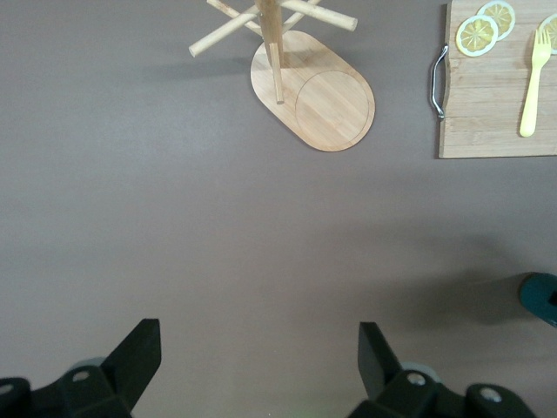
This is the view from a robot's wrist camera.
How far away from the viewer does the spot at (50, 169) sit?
57.9 cm
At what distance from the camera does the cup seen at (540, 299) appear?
54.1 cm
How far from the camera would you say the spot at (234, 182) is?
57.9 cm
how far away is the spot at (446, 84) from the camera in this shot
53.5 cm
